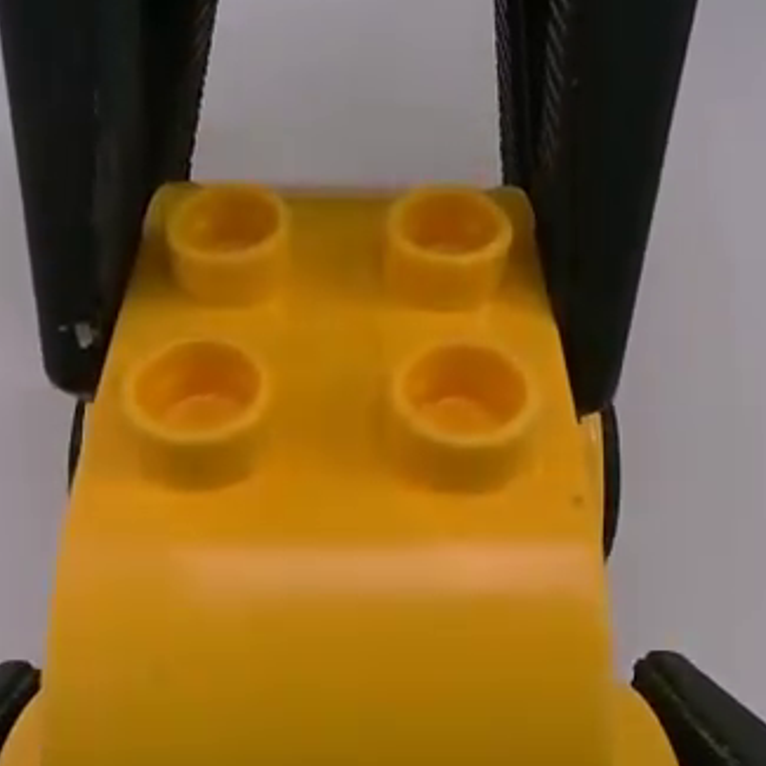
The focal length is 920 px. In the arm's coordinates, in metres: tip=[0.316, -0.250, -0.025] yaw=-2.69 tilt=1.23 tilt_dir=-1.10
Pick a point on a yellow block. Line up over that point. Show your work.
Yellow block: at (328, 708)
Where the gripper would land: (345, 710)
Error right in the picture ≈ 0.002 m
Error up in the picture ≈ -0.017 m
Picture right, in the arm's axes = (cos(yaw), sin(yaw)) = (cos(-2.69), sin(-2.69)) = (-0.900, -0.436)
Picture up, in the arm's axes = (-sin(yaw), cos(yaw)) = (0.436, -0.900)
Move = error right × picture right + error up × picture up = 0.002 × (-0.900, -0.436) + (-0.017) × (0.436, -0.900) = (-0.009, 0.014) m
Target = tip + move = (0.316, -0.250) + (-0.009, 0.014) = (0.307, -0.236) m
Length of the move = √((-0.009)² + 0.014²) = 0.017 m
Lined up before moving (within 0.02 m)? 0.017 < 0.02, so yes
